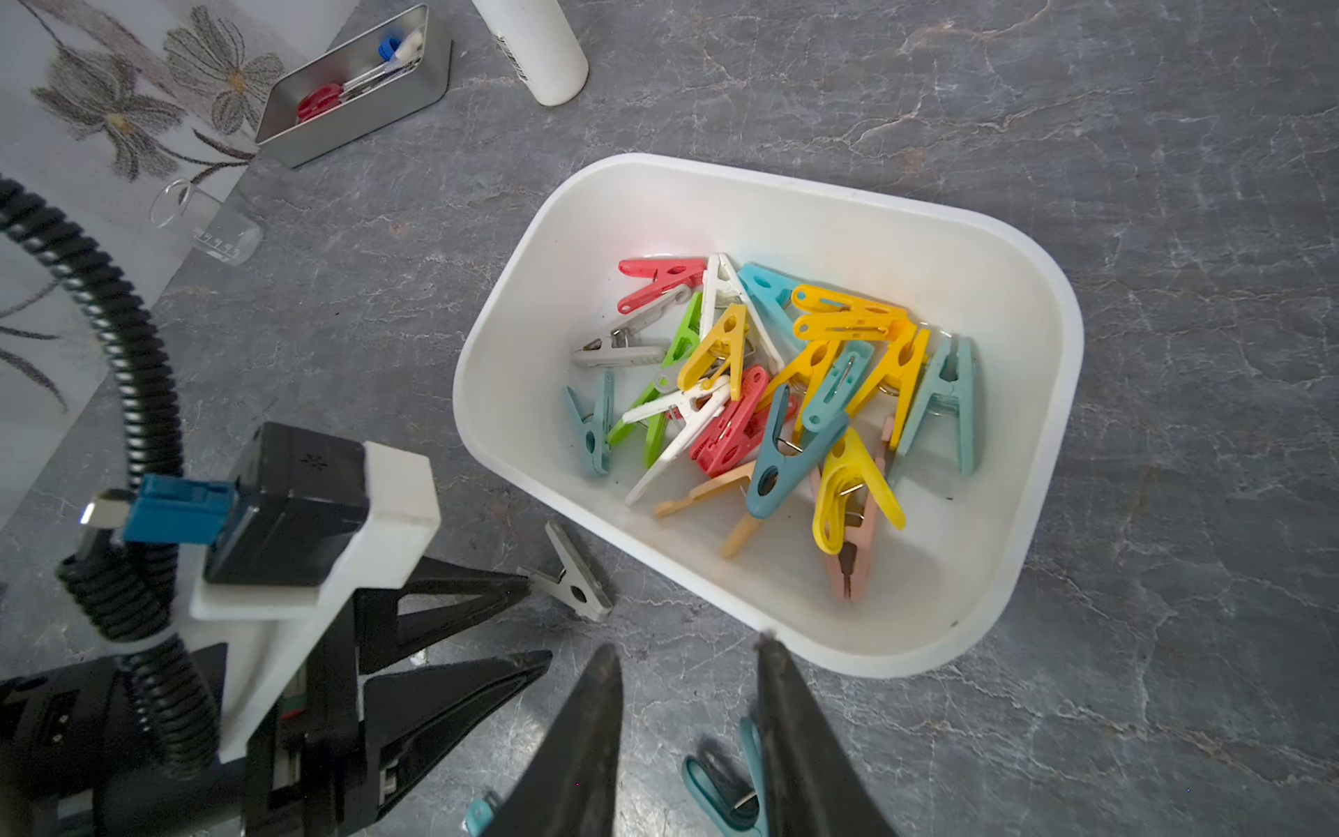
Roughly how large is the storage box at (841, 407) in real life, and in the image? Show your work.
Actual size ≈ 24.4 cm
Edge pixels: (522, 239), (1039, 511)
Size in the image = √((1039 − 522)² + (511 − 239)²) = 584 px
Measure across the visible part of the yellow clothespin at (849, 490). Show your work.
Actual size ≈ 3.0 cm
Edge pixels: (815, 509), (882, 474)
Size in the image = √((882 − 815)² + (509 − 474)²) = 76 px
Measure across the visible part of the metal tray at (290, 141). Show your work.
Actual size ≈ 21.8 cm
Edge pixels: (256, 138), (450, 41)
Size in the image = √((450 − 256)² + (138 − 41)²) = 217 px
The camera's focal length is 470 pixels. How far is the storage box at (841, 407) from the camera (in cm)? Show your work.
Distance from the camera = focal length × actual size / size in the image = 470 × 24.4 / 584 = 19.6 cm
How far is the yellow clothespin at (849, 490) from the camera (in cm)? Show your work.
Distance from the camera = focal length × actual size / size in the image = 470 × 3.0 / 76 = 18.6 cm
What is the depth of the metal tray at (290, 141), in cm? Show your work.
Distance from the camera = focal length × actual size / size in the image = 470 × 21.8 / 217 = 47.2 cm
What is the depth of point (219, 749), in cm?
13.7
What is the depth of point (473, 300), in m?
0.342
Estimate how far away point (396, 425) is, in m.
0.328
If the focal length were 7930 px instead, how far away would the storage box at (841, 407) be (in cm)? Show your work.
Distance from the camera = focal length × actual size / size in the image = 7930 × 24.4 / 584 = 331.3 cm
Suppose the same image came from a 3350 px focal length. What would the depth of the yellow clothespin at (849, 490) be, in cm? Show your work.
Distance from the camera = focal length × actual size / size in the image = 3350 × 3.0 / 76 = 132.2 cm
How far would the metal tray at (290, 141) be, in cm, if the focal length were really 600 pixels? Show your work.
Distance from the camera = focal length × actual size / size in the image = 600 × 21.8 / 217 = 60.3 cm
